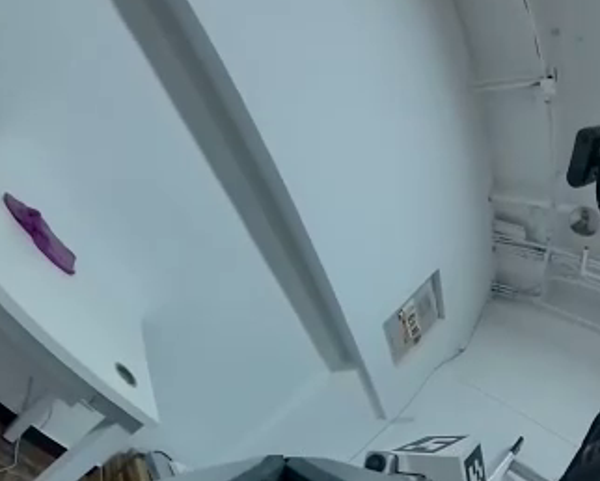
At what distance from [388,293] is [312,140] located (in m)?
0.832

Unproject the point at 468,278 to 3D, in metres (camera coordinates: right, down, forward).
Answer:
(1.224, 0.224, 1.901)

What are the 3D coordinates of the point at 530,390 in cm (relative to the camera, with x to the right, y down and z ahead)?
(163.6, 92.1, 147.8)

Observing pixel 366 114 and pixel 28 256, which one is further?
pixel 366 114

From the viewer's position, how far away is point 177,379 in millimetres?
996

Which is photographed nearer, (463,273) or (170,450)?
(170,450)

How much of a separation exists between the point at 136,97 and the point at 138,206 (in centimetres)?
36.4

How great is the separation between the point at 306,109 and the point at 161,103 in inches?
19.57

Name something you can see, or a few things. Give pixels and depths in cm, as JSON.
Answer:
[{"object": "purple cloth", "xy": [40, 232], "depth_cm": 50.8}]

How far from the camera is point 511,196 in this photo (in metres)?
1.777

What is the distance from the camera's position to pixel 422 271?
61.43 inches

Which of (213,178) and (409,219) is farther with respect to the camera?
(409,219)

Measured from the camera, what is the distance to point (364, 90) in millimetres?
1173

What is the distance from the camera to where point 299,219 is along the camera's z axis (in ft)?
3.547

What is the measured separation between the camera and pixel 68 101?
2.394ft

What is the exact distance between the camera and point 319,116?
1070 millimetres

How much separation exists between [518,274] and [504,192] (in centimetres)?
68.4

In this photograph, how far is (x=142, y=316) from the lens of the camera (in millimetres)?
911
